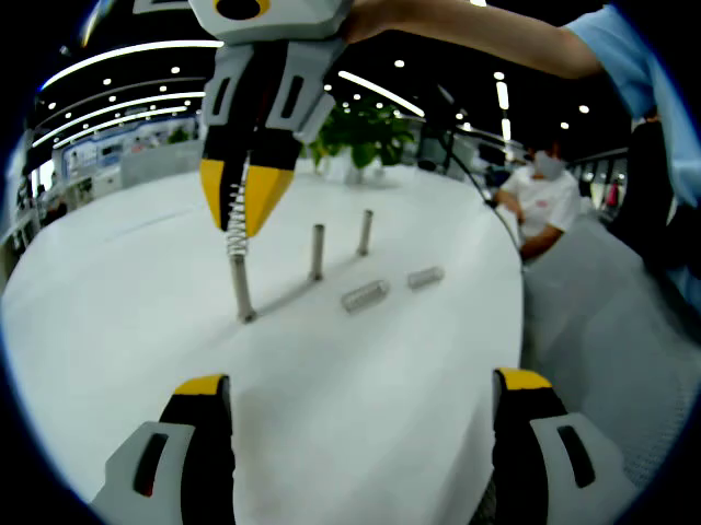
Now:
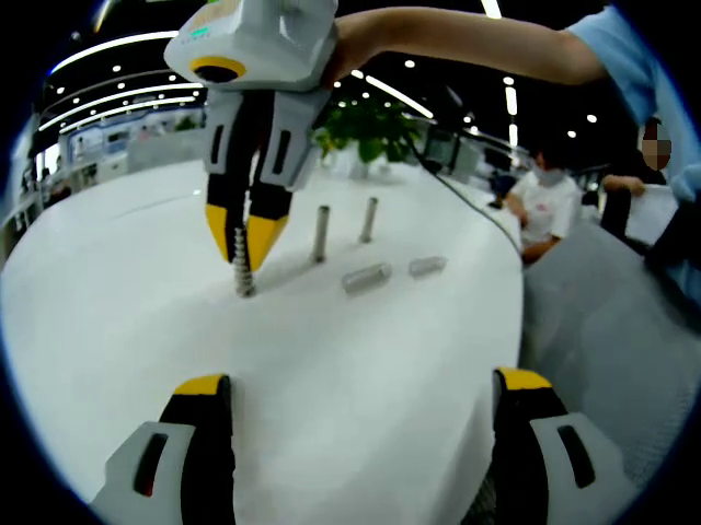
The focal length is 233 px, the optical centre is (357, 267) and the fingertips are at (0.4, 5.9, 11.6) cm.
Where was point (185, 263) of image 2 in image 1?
[184, 286]
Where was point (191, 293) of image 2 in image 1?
[192, 320]
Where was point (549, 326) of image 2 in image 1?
[551, 326]
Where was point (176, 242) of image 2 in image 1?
[175, 263]
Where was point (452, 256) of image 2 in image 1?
[451, 264]
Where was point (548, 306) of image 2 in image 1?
[549, 305]
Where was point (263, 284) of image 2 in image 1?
[262, 310]
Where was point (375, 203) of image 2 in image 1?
[370, 216]
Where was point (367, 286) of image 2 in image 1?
[366, 303]
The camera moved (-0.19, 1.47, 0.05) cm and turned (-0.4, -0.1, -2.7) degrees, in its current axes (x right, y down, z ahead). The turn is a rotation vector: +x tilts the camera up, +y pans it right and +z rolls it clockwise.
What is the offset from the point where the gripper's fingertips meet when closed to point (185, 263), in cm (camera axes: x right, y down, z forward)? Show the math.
Same point in image 1: (184, 286)
Lens distortion: too large to triangulate
Depth by eye ≈ 19.0 cm
Right of the camera ≈ -17.5 cm
Down from the camera ≈ -0.5 cm
From the fingertips = (right, down, depth) - fingertips = (-17.5, -0.5, 19.0) - (0.4, 5.9, 11.6) = (-17.9, -6.4, 7.4) cm
Would closing now pinch that exact spot? no
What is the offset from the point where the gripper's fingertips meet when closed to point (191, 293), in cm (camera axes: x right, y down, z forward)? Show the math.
Same point in image 1: (192, 320)
Lens distortion: too large to triangulate
Depth by eye ≈ 15.9 cm
Right of the camera ≈ -14.0 cm
Down from the camera ≈ 2.2 cm
From the fingertips = (right, down, depth) - fingertips = (-14.0, 2.2, 15.9) - (0.4, 5.9, 11.6) = (-14.4, -3.7, 4.3) cm
Would closing now pinch that exact spot? no
